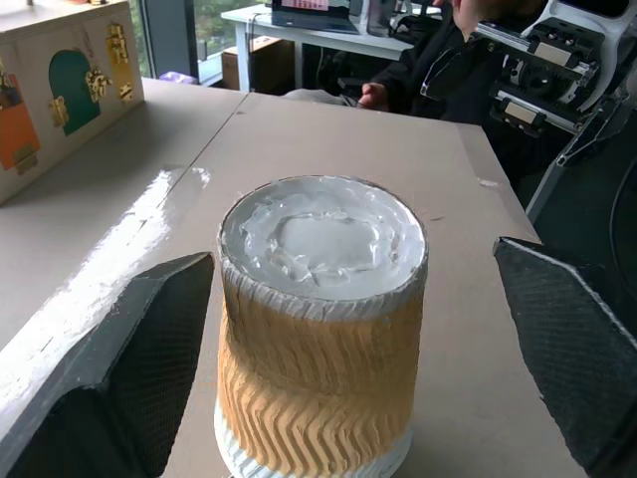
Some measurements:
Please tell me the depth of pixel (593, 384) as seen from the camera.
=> 6.4 centimetres
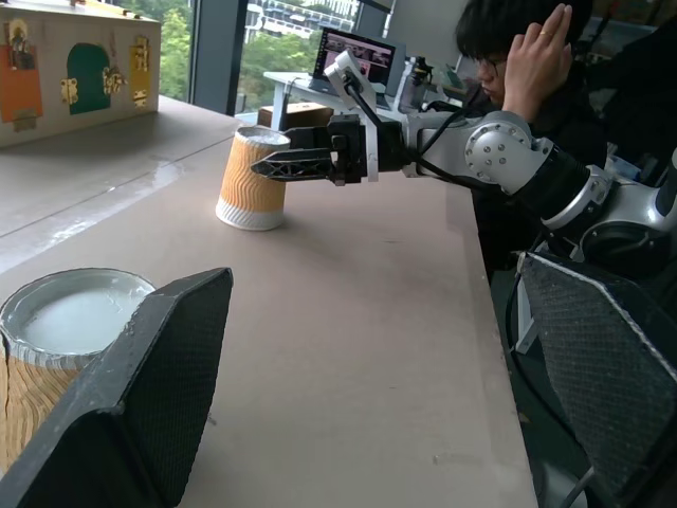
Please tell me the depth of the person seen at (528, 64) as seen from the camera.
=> 73.6 centimetres
